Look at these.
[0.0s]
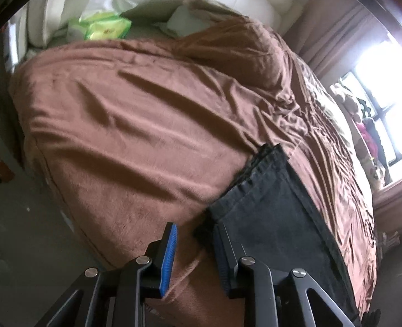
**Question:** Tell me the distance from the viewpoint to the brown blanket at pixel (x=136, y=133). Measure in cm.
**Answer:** Approximately 19.2 centimetres.

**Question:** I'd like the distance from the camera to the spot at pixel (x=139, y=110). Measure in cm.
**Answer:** I'd estimate 21.7 centimetres.

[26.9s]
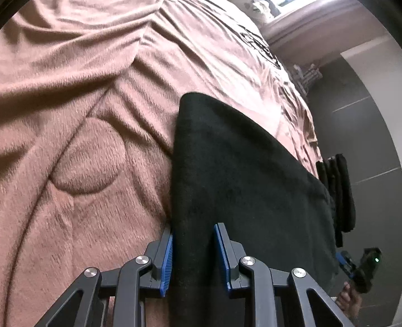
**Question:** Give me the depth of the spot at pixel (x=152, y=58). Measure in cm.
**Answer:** It's about 14.7 centimetres away.

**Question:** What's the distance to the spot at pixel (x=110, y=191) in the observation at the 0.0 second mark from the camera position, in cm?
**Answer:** 14.4 centimetres, roughly.

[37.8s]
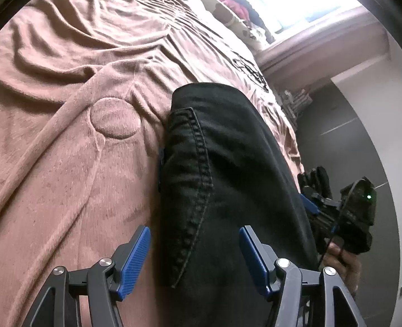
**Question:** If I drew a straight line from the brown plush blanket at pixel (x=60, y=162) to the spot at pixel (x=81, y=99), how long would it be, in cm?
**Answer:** Roughly 6.3 centimetres in a straight line.

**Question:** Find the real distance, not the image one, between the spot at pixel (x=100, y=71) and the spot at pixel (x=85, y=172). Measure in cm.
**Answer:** Looks like 11.4 centimetres.

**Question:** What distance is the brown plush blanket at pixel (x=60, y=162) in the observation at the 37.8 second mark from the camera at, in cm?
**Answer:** Estimated at 9.7 centimetres.

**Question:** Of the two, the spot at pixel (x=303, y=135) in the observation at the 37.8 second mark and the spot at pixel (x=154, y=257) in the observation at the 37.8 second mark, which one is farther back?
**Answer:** The spot at pixel (x=303, y=135) in the observation at the 37.8 second mark is farther.

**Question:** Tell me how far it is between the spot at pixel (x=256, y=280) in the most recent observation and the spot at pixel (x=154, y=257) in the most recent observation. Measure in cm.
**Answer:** approx 8.6 centimetres

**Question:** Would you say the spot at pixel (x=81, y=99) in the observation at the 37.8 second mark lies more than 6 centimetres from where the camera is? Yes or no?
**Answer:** Yes.

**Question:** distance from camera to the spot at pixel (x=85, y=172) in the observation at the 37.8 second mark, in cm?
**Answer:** Somewhere near 11.0 centimetres.

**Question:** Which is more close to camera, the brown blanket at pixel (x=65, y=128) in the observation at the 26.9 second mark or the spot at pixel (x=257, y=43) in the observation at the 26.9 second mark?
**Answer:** The brown blanket at pixel (x=65, y=128) in the observation at the 26.9 second mark is closer to the camera.

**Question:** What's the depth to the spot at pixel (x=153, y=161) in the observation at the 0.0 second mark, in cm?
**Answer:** I'd estimate 18.7 centimetres.

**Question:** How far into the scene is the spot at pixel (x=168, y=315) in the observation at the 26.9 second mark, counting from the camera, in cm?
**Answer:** 7.6 centimetres, roughly.

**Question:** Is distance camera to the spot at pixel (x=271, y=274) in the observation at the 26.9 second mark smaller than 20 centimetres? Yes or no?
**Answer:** Yes.

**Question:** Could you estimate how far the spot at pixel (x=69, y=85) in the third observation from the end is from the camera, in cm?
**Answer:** I'd estimate 17.4 centimetres.

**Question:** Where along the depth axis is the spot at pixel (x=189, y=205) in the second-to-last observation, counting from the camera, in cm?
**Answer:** About 10.3 centimetres from the camera.

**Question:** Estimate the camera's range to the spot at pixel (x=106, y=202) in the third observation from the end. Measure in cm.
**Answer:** Somewhere near 13.8 centimetres.

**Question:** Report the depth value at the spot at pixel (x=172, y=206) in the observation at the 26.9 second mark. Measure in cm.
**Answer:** It's about 10.4 centimetres away.

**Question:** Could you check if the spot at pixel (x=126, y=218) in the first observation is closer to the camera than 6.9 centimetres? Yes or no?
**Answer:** No.

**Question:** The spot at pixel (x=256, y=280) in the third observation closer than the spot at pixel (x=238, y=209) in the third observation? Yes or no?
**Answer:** Yes.

